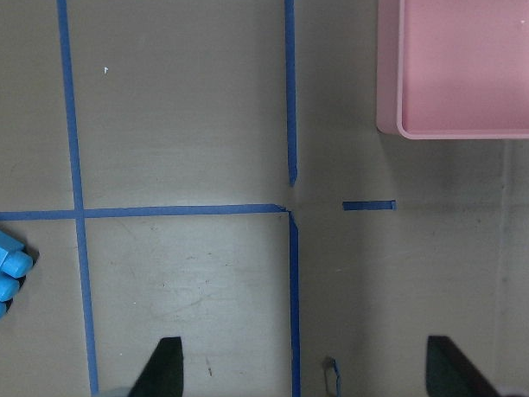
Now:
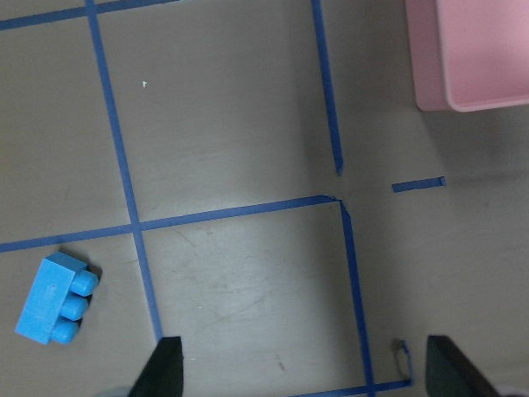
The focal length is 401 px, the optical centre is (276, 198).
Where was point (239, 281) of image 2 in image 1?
[178, 281]
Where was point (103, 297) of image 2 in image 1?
[36, 281]
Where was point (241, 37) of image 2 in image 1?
[209, 36]
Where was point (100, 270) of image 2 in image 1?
[37, 253]
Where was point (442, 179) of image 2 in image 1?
[392, 203]
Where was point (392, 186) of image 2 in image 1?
[343, 203]
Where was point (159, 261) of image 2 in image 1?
[99, 251]
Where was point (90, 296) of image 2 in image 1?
[22, 278]
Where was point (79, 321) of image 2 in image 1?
[8, 302]
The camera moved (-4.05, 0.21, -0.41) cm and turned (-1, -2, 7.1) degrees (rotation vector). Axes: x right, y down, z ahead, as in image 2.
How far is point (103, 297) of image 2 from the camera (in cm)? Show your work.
Match in image 1: (36, 281)
Lens distortion: small
Without the rotation = (36, 281) rotated by (1, 2, -7.1) degrees = (67, 300)
Shift in x = 67 - 103 = -36 px
Pixels from centre = 67 - 276 = -209 px
Depth = (focal length × move right - pixels from centre × move ahead) / shift = (401 × (-4.05) - (-209) × (-0.41)) / (-36) = (-1624.05 - 85.69) / (-36) = -1709.74 / (-36) = 47.5 cm
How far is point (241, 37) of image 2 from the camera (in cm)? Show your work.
Match in image 1: (209, 36)
Lens distortion: small
Without the rotation = (209, 36) rotated by (1, 2, -7.1) degrees = (203, 38)
Shift in x = 203 - 241 = -38 px
Pixels from centre = 203 - 276 = -73 px
Depth = (focal length × move right - pixels from centre × move ahead) / shift = (401 × (-4.05) - (-73) × (-0.41)) / (-38) = (-1624.05 - 29.93) / (-38) = -1653.98 / (-38) = 43.5 cm
